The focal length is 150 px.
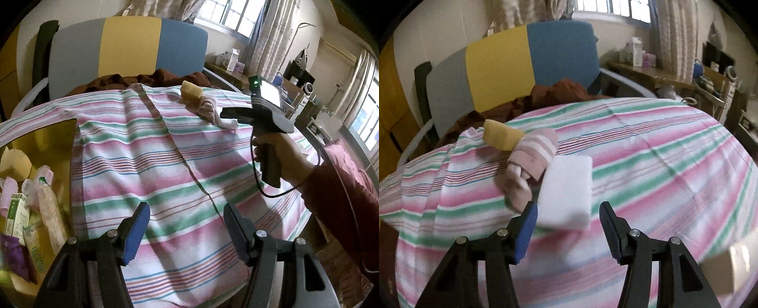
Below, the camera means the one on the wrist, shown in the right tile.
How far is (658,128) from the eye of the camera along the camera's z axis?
252 mm

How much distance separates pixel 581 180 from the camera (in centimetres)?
16.4

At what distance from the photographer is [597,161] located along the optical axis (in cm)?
20.5

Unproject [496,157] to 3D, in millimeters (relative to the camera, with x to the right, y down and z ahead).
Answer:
(-120, -14, 224)

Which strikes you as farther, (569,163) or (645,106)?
(645,106)

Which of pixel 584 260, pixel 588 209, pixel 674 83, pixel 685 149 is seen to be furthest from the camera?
pixel 674 83

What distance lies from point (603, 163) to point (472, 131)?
1.049ft

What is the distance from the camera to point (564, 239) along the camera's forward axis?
0.440 ft

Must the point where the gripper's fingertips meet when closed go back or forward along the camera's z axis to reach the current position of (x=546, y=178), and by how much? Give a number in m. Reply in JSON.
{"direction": "forward", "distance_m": 0.040}

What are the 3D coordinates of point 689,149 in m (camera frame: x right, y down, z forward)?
(0.236, -0.032, 0.208)

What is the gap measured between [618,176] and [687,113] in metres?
0.359

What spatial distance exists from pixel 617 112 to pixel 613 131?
73 mm

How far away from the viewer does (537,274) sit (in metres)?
0.109

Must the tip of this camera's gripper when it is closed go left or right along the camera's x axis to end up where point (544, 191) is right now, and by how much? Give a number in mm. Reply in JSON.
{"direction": "left", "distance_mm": 26}

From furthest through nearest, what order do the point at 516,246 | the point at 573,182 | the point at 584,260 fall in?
the point at 573,182
the point at 584,260
the point at 516,246

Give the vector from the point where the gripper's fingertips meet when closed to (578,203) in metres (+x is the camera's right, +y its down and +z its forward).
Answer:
(0.010, 0.002, 0.017)

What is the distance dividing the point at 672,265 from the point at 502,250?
0.285ft

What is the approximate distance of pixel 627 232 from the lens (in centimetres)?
7.4

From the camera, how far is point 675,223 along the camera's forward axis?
12.7 centimetres

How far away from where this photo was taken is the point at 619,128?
255mm

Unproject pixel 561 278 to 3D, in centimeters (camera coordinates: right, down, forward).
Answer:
(-0.6, 10.5, 10.6)

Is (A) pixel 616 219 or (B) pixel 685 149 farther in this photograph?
(B) pixel 685 149

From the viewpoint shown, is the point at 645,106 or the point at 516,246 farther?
the point at 645,106

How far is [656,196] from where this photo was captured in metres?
0.156

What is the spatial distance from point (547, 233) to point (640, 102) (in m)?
0.363

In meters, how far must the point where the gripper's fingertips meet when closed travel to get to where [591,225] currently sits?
0.038

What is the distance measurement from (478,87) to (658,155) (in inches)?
34.22
